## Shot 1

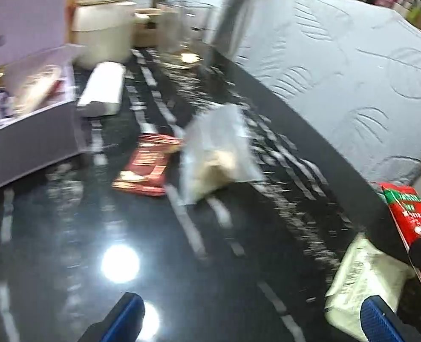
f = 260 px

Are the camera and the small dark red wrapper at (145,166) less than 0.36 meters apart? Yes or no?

Yes.

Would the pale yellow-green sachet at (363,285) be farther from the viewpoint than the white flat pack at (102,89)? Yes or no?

No.

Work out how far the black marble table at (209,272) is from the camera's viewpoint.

Roughly 0.164 meters from the viewpoint.

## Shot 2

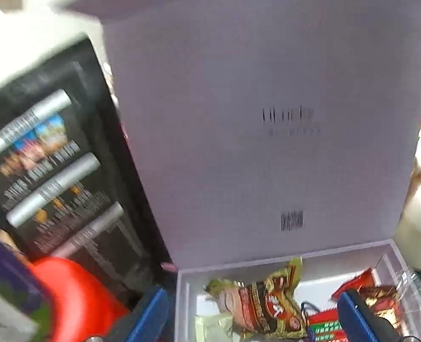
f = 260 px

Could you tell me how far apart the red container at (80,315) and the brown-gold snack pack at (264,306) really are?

Around 0.139 meters, point to point.

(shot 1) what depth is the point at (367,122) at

About 0.310 meters.

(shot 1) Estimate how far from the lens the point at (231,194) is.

Looks like 0.219 meters.

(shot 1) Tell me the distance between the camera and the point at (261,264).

Maybe 0.173 meters.

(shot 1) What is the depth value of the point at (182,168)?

0.233 meters, roughly.

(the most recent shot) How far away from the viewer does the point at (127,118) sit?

About 0.167 meters from the camera.

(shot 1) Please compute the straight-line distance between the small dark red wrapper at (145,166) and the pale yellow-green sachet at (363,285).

My estimate is 0.197 meters.

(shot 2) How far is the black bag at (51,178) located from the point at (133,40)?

They're about 0.110 meters apart.

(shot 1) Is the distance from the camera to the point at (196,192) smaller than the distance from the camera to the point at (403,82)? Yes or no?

Yes.

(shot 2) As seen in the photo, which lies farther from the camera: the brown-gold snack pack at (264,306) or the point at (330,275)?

I think the point at (330,275).

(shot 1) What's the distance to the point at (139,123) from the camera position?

The depth is 0.282 meters.

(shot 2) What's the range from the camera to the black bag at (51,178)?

Depth: 0.169 meters.

